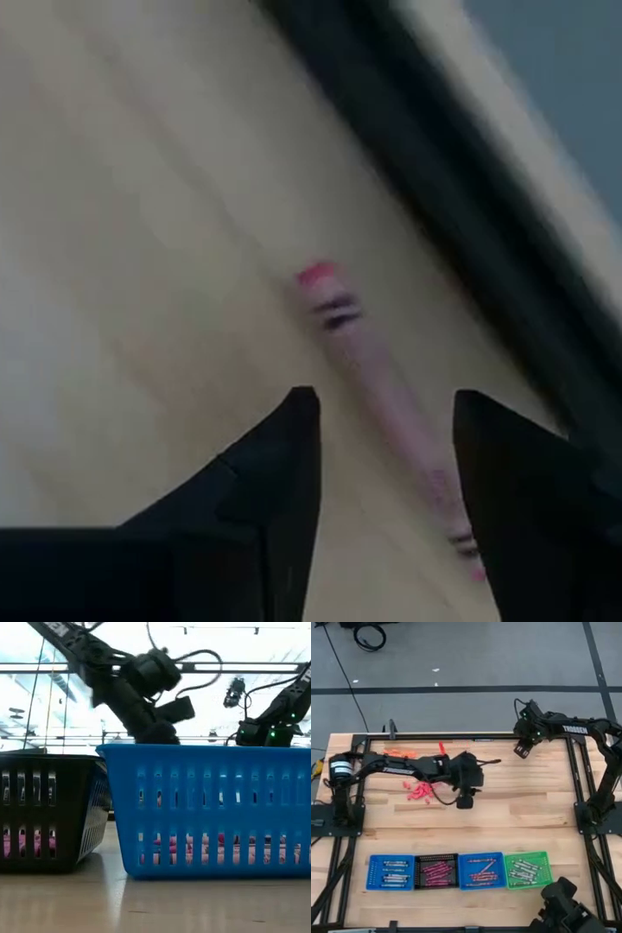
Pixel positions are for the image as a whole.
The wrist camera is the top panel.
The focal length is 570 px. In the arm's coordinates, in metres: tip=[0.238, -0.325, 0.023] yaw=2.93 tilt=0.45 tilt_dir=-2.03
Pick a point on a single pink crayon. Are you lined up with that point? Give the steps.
Single pink crayon: at (370, 380)
Spot straight below the gripper: (375, 403)
Offset right in the picture ≈ -0.001 m
Offset up in the picture ≈ 0.005 m
Picture right, in the arm's axes = (cos(yaw), sin(yaw)) = (cos(2.93), sin(2.93)) = (-0.978, 0.210)
Picture up, in the arm's axes = (-sin(yaw), cos(yaw)) = (-0.210, -0.978)
Move = offset right · picture right + offset up · picture up = -0.001 · (-0.978, 0.210) + 0.005 · (-0.210, -0.978) = (0.000, -0.005) m
Goal = tip + move = (0.238, -0.325) + (0.000, -0.005) = (0.238, -0.330) m
Length of the move = √(0.000² + (-0.005)²) = 0.005 m
Lined up (within 0.02 m)? 0.005 < 0.02, so yes
